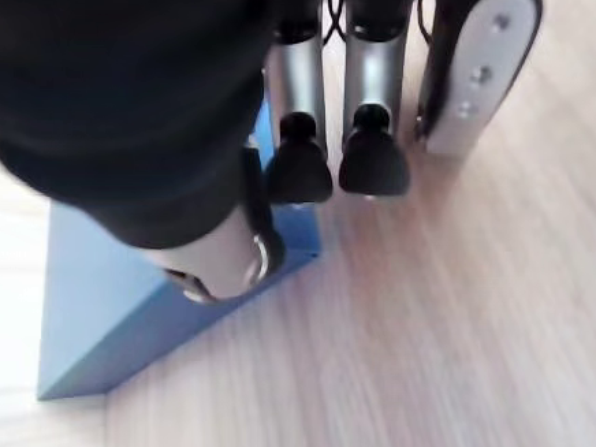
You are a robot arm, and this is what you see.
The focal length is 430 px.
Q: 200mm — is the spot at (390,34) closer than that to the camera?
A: Yep.
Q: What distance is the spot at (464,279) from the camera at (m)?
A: 0.145m.
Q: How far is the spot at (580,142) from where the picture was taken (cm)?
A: 13.2cm.
